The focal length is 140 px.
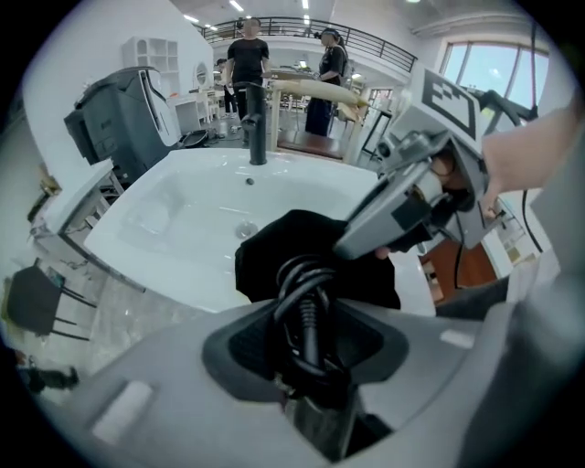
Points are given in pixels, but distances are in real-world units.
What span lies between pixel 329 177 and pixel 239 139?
2.151 metres

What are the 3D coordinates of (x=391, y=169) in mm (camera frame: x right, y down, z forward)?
(101, -68, 128)

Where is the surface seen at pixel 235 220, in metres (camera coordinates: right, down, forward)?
(-0.180, -0.031, 0.367)

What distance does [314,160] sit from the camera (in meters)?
0.377

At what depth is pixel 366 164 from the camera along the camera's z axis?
1.807m

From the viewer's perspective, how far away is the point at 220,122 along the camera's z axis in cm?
237.9

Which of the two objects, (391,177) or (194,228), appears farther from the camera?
(194,228)

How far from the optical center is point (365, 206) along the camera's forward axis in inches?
5.79

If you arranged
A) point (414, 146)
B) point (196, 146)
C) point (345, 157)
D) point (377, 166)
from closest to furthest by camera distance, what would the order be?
point (414, 146) < point (345, 157) < point (196, 146) < point (377, 166)

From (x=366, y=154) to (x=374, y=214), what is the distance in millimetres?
2587

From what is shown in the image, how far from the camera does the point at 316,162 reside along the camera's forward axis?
37.2 centimetres

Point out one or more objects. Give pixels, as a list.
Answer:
- coiled black cord (307, 292)
- bag (274, 250)

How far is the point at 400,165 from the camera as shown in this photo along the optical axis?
0.362 ft

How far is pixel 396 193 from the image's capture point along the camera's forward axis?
86 millimetres

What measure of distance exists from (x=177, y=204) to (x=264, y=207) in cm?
26.8

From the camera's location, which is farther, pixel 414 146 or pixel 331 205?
pixel 331 205

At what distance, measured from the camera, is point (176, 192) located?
12.55 inches

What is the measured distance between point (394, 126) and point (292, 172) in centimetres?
26.4
